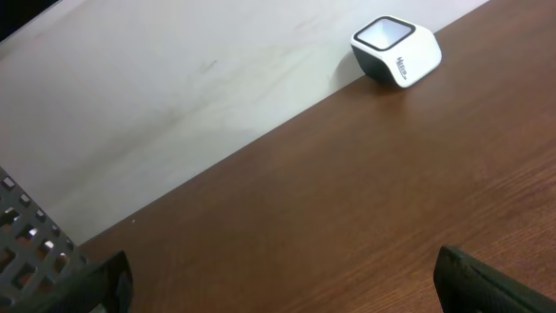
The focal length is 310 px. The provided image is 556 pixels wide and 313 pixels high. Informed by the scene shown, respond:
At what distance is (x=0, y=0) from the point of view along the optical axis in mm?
500

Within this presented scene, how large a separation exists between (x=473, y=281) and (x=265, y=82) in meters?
0.56

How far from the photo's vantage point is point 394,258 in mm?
271

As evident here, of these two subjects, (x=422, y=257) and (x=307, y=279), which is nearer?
(x=422, y=257)

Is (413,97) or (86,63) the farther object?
(86,63)

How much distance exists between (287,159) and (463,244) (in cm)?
30.5

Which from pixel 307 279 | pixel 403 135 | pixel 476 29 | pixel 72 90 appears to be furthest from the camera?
pixel 72 90

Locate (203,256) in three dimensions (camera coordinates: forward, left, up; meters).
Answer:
(0.424, 0.101, -0.136)

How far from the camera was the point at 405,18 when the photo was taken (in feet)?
1.87

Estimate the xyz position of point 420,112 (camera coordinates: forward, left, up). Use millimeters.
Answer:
(418, -196, 60)

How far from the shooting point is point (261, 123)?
633 mm

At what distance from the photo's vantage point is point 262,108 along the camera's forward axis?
620 mm

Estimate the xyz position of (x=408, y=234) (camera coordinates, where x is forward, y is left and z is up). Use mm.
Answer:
(283, -121, -72)

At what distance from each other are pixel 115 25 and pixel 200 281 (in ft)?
1.45

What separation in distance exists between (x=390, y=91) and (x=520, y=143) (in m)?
0.24

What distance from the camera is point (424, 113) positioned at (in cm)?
41.2

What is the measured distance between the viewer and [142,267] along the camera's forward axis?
1.594ft

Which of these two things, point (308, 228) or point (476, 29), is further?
point (476, 29)

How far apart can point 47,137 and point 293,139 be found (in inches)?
18.69

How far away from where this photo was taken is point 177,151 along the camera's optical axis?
25.22 inches

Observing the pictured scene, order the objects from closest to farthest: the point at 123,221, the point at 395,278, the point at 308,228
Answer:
the point at 395,278
the point at 308,228
the point at 123,221

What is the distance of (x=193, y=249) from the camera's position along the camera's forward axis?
0.45 meters

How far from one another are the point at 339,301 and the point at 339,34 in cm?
47.0
